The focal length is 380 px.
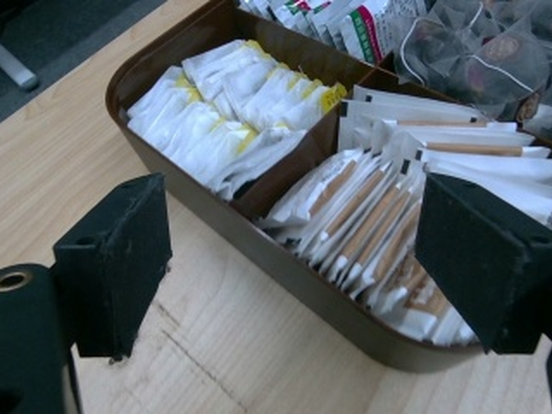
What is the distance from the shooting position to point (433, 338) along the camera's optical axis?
14.2 centimetres

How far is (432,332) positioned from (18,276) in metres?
0.136

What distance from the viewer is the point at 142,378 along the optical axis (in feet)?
0.649

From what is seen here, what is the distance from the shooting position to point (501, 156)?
0.180 metres

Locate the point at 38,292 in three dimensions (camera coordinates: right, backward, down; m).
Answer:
(-0.042, -0.064, 0.015)

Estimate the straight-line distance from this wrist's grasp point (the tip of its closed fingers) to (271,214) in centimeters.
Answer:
8.8

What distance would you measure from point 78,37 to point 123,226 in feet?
6.238

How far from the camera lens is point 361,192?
0.593ft

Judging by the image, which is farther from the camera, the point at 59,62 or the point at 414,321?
the point at 59,62

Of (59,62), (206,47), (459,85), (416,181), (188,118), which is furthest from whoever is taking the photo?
(59,62)

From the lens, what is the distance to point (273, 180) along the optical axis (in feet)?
0.646

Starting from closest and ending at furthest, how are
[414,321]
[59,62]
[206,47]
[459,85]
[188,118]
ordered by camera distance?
1. [414,321]
2. [459,85]
3. [188,118]
4. [206,47]
5. [59,62]

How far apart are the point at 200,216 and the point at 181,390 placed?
9.9 cm

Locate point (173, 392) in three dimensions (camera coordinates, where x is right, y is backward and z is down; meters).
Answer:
(-0.053, -0.193, 0.096)

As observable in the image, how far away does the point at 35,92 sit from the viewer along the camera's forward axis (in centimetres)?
146.0

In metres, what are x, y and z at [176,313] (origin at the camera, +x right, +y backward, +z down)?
(-0.057, -0.214, 0.061)

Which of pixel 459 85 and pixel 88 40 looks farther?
pixel 88 40

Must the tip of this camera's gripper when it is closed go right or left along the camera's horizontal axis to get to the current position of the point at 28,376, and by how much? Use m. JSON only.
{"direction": "left", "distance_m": 0.035}

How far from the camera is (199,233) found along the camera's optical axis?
0.238m

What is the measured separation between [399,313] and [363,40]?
166 millimetres

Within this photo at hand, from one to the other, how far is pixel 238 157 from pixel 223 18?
0.406 ft

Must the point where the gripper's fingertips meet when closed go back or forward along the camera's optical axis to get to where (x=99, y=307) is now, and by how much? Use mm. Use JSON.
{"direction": "back", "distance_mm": 36}

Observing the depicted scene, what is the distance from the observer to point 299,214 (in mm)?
176

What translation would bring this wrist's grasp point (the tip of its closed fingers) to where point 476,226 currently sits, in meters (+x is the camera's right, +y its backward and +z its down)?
(0.041, 0.025, 0.009)

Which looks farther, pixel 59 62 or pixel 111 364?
pixel 59 62

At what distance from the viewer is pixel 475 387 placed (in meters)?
0.179

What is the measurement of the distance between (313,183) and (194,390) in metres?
0.123
